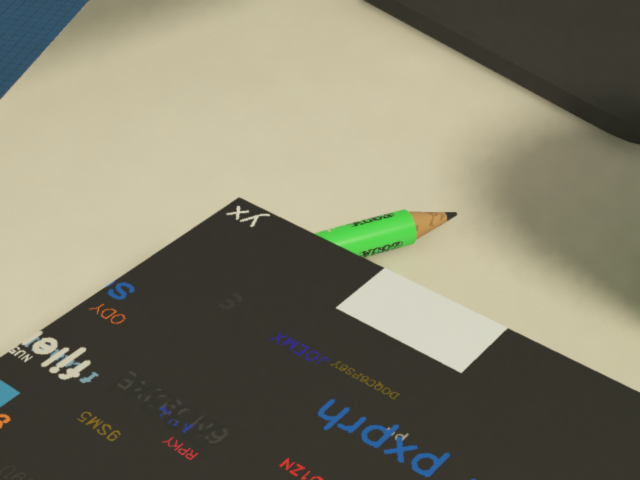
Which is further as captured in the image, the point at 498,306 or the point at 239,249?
the point at 498,306

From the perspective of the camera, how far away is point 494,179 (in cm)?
37.3

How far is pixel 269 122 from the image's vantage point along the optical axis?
39.6 cm

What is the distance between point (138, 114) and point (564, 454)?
0.676 ft

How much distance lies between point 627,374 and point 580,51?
0.473 feet

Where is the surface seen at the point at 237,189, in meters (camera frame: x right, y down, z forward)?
(-0.024, -0.015, 0.366)

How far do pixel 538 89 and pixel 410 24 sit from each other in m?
0.060

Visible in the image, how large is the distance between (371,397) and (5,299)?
0.119 metres

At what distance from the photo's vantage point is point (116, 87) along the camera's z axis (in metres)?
0.411

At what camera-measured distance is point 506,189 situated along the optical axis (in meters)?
0.369

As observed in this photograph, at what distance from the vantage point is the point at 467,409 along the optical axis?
0.248 meters

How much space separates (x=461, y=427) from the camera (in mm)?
244

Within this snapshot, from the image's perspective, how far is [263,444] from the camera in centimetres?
23.9

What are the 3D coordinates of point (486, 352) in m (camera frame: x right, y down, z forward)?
(0.034, 0.023, 0.261)

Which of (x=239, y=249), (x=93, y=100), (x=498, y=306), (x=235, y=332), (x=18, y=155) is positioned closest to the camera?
(x=235, y=332)

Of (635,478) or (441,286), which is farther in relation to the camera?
(441,286)

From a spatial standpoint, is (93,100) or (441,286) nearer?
(441,286)

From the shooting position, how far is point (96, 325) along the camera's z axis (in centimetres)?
26.6

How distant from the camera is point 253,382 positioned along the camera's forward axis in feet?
0.829

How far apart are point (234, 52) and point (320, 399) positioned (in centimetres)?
20.7

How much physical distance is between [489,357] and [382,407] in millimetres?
27

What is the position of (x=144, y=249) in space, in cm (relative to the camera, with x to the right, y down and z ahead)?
(-4.7, 0.3, 34.3)

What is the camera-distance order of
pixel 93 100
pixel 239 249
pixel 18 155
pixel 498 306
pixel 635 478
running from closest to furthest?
pixel 635 478 < pixel 239 249 < pixel 498 306 < pixel 18 155 < pixel 93 100
